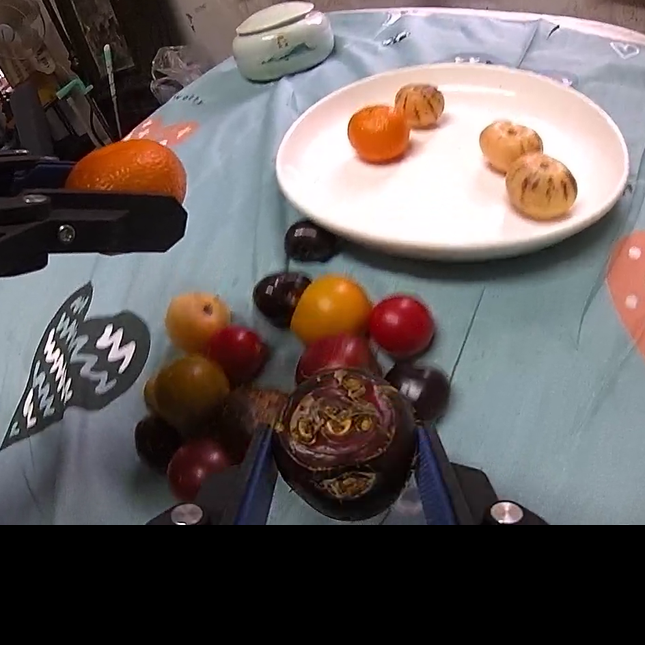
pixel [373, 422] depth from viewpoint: 10.3 centimetres
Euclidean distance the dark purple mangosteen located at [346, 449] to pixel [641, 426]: 15.3 centimetres
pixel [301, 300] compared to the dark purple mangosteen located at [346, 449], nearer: the dark purple mangosteen located at [346, 449]
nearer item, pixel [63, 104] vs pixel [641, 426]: pixel [641, 426]
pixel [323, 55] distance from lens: 51.7 centimetres
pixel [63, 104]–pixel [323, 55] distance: 261.4 centimetres
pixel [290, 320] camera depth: 23.2 centimetres
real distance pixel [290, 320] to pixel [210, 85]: 46.8 centimetres
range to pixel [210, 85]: 56.5 centimetres
